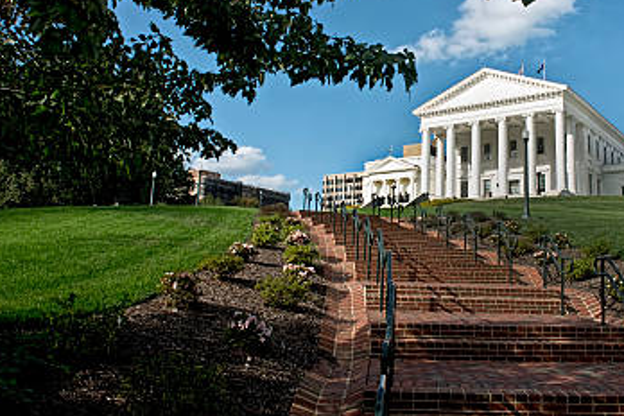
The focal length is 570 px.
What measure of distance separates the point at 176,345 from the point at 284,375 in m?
1.20

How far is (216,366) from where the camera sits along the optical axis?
20.3 feet

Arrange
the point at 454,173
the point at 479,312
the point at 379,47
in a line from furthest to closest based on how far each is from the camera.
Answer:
the point at 454,173
the point at 479,312
the point at 379,47

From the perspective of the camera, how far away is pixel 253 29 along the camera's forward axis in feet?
18.1

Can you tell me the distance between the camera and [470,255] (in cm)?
1348

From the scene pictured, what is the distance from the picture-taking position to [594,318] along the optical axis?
891cm

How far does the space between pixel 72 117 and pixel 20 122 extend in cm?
63

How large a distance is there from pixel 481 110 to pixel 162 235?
5052 centimetres

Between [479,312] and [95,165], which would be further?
[479,312]

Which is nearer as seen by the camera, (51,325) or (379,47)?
(379,47)

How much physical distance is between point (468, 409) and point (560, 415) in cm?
86

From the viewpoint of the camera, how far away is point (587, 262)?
11018mm

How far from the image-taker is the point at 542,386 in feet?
19.0

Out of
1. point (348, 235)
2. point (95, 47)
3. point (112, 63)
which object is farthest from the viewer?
point (348, 235)

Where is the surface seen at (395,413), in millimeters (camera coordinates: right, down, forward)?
(794, 1898, 5426)

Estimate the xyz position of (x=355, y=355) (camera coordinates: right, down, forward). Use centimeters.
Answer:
(60, 191, 763)

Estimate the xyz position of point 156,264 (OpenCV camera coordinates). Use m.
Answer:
(-2.83, 1.03, 11.56)

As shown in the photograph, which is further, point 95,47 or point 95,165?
point 95,165

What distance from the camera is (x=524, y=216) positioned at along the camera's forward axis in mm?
23115

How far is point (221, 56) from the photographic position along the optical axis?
224 inches

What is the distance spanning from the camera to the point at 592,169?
2563 inches

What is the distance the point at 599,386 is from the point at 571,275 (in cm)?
573

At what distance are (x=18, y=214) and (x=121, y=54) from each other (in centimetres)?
1810
